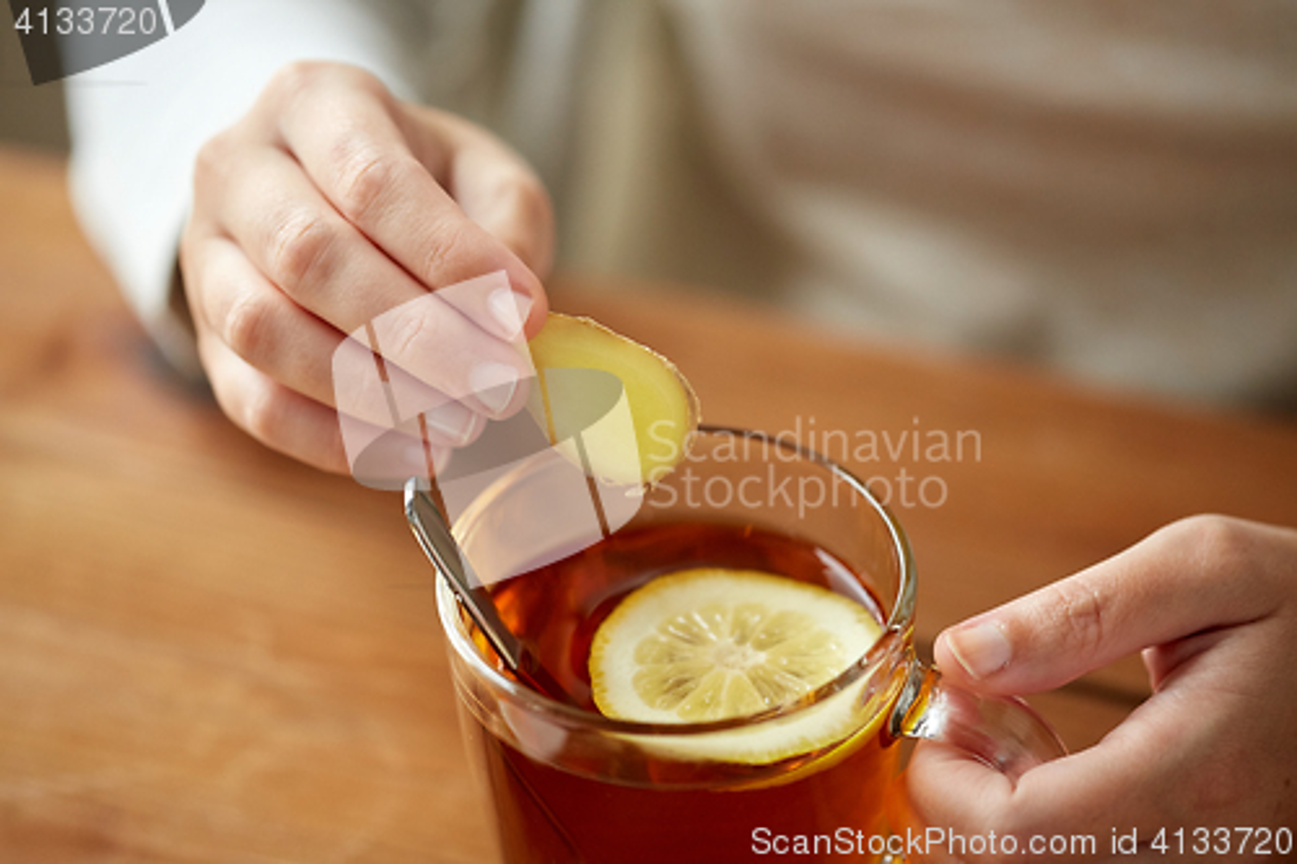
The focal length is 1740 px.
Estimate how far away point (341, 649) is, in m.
0.420
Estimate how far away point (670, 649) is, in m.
0.326
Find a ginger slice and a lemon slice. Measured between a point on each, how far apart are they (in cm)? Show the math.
Ginger slice: pixel (610, 403), depth ≈ 29.9 cm
Lemon slice: pixel (732, 660), depth ≈ 32.2 cm
Gap in the image plane ≈ 5.2 cm
Depth gap = 32.2 - 29.9 = 2.3 cm
Distance = sqrt(gap in the image plane^2 + depth gap^2) = sqrt(5.2^2 + 2.3^2) = 5.7 cm
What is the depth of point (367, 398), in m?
0.324
